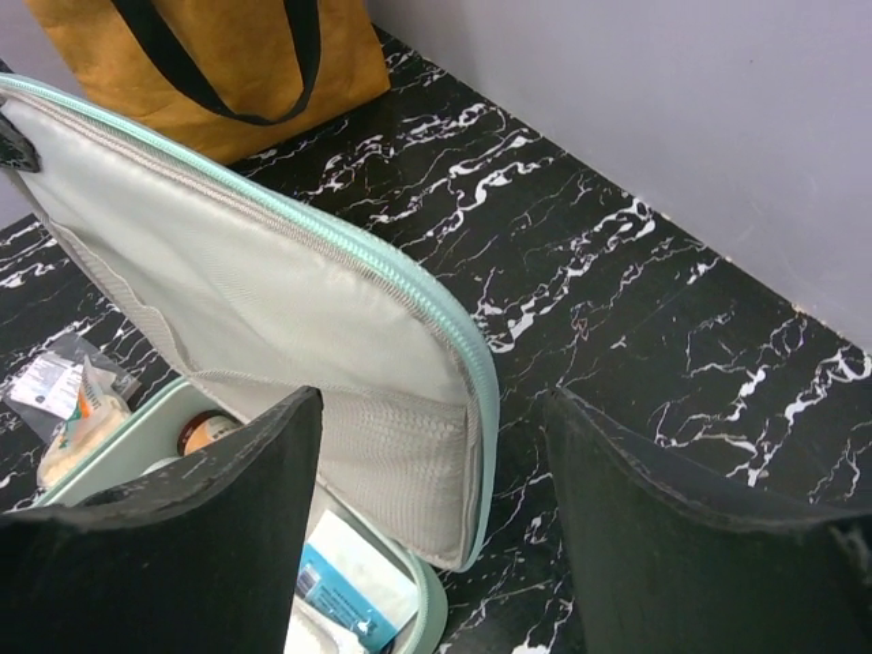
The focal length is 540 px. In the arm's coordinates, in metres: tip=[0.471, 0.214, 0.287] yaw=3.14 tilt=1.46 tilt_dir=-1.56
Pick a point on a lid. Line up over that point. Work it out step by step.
Lid: pixel (250, 299)
Where the gripper would land: (456, 470)
Gap right in the image ≈ -0.077 m
Gap up in the image ≈ 0.061 m
Image right, in the arm's axes = (cos(yaw), sin(yaw)) = (cos(3.14), sin(3.14)) = (-1.000, 0.002)
Image up, in the arm's axes = (-sin(yaw), cos(yaw)) = (-0.002, -1.000)
Move = gap right × image right + gap up × image up = -0.077 × (-1.000, 0.002) + 0.061 × (-0.002, -1.000) = (0.077, -0.061) m
New position = tip + move = (0.471, 0.214) + (0.077, -0.061) = (0.548, 0.153) m
Distance to move = √(0.077² + (-0.061)²) = 0.098 m
Lined up before the move (within 0.02 m)? 0.098 ≥ 0.02, so no
